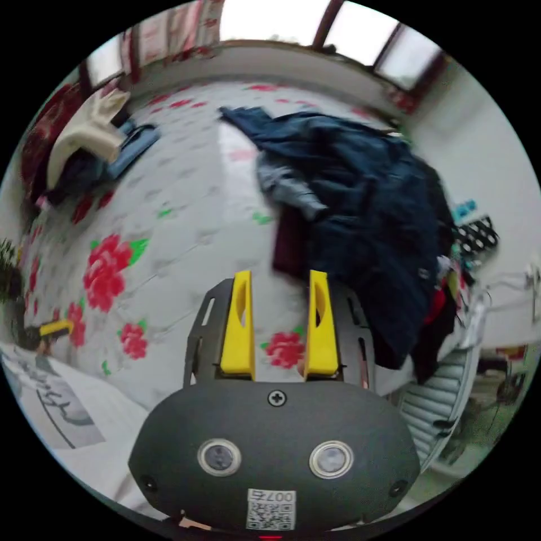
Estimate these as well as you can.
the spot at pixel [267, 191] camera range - 0.324 metres
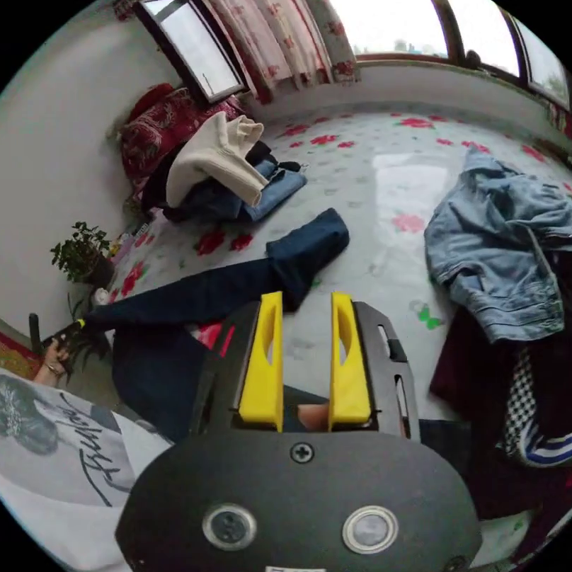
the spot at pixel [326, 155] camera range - 0.786 metres
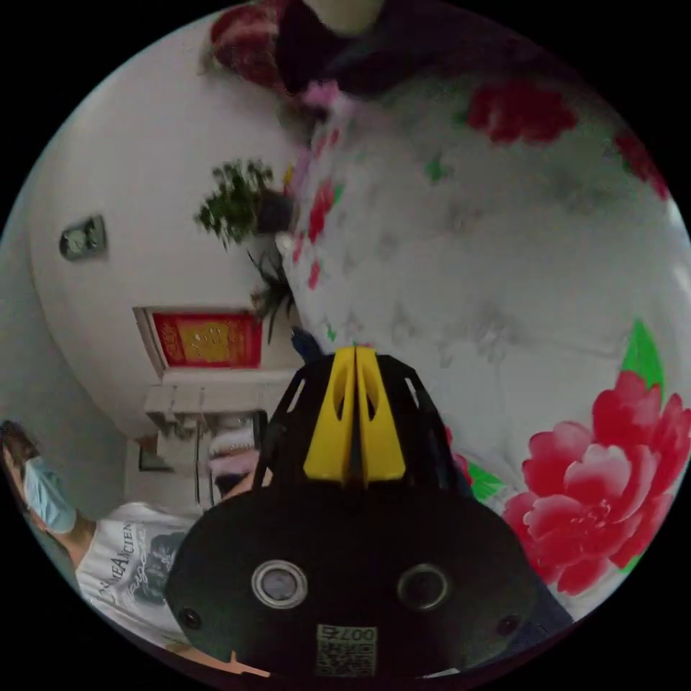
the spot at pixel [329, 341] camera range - 0.421 metres
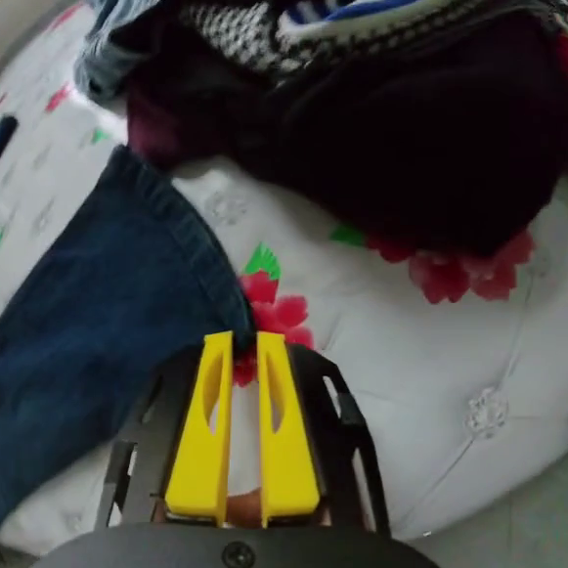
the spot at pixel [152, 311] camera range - 0.199 metres
